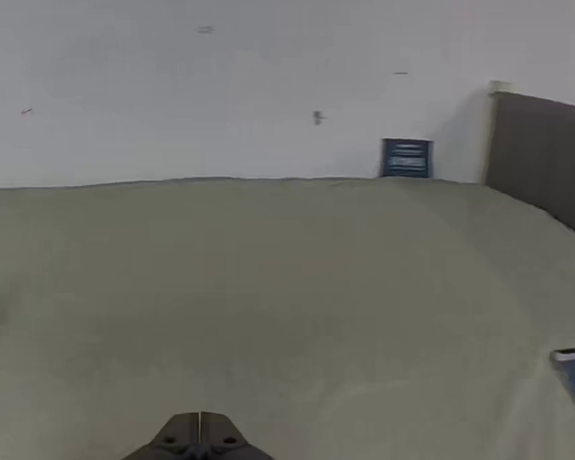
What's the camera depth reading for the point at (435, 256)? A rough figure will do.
69 cm.
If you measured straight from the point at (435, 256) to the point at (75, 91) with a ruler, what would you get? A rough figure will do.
113 cm.
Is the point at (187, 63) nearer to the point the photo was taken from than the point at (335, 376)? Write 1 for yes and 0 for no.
0
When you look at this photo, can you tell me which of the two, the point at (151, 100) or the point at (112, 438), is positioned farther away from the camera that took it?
The point at (151, 100).
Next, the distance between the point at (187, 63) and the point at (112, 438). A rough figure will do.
107 cm.
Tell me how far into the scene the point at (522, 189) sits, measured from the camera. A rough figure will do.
93 cm.
